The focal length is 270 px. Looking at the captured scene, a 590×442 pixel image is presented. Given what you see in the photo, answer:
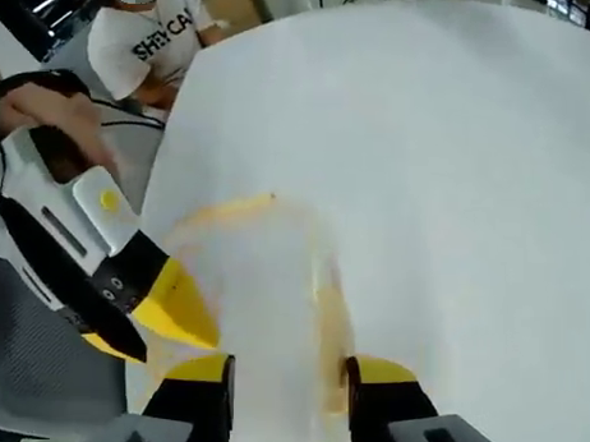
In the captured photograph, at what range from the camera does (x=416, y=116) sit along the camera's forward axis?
9.66 inches

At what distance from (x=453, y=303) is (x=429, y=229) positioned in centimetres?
6.1

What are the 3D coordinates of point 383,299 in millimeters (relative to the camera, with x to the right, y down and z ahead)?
(65, 56, 184)

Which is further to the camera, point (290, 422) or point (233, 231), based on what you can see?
point (233, 231)

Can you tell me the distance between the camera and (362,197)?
0.735 ft

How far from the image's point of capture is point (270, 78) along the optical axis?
34.4 cm

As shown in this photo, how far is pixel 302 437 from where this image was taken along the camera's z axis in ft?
0.50

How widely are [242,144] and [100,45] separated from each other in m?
0.58

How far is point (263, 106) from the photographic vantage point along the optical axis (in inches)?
12.46

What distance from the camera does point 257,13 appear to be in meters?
1.48

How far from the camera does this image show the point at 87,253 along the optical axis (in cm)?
6.6

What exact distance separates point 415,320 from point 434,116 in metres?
0.20

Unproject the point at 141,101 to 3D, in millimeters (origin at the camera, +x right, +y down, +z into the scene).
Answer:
(-409, -332, 595)

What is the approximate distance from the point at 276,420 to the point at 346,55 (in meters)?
0.42

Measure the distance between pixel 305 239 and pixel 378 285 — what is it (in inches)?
2.76

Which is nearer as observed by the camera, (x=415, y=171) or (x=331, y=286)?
(x=331, y=286)

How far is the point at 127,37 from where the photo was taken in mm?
473

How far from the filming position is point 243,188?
0.27m

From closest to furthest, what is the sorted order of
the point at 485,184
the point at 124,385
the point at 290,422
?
the point at 290,422 < the point at 485,184 < the point at 124,385

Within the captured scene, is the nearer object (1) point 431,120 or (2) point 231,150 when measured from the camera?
(1) point 431,120

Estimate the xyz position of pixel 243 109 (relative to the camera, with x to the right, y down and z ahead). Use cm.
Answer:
(-6.6, -14.7, 32.8)

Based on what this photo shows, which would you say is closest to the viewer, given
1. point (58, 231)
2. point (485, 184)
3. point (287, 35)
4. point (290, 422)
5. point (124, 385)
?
point (58, 231)

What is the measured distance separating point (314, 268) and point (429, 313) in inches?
3.75
